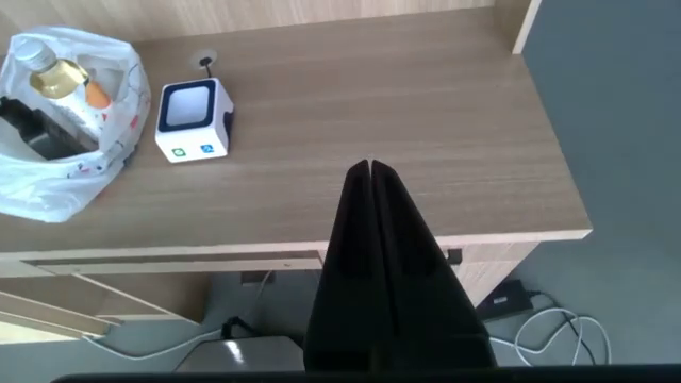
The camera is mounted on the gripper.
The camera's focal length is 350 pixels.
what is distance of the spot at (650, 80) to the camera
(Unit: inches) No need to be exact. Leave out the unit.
59
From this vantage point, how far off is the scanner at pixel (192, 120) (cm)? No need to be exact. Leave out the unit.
51
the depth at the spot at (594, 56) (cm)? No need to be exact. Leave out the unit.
162
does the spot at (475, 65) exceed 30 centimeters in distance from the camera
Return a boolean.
True
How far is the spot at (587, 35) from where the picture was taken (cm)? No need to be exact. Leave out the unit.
171
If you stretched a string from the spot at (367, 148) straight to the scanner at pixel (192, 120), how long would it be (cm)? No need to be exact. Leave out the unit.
26
